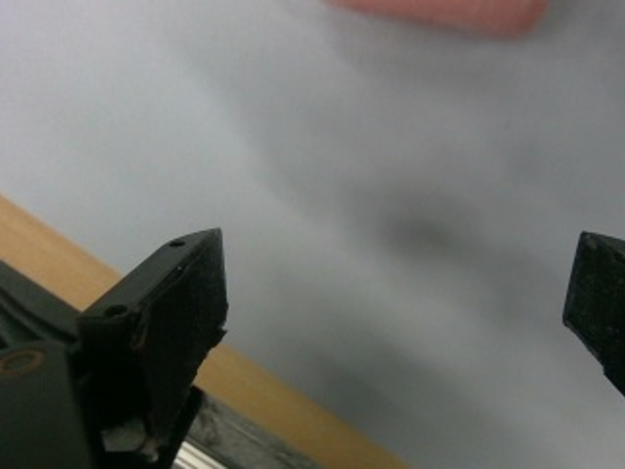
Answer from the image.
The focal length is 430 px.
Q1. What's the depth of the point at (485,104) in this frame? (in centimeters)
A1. That's 12.3 centimeters.

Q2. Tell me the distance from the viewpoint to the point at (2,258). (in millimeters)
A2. 176 millimeters or so.

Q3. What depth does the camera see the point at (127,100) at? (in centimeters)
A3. 14.3 centimeters.

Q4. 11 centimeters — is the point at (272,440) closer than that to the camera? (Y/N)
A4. N

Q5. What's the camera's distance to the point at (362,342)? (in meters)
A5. The camera is 0.163 meters from the point at (362,342).

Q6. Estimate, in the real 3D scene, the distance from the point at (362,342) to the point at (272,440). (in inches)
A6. I get 2.7 inches.

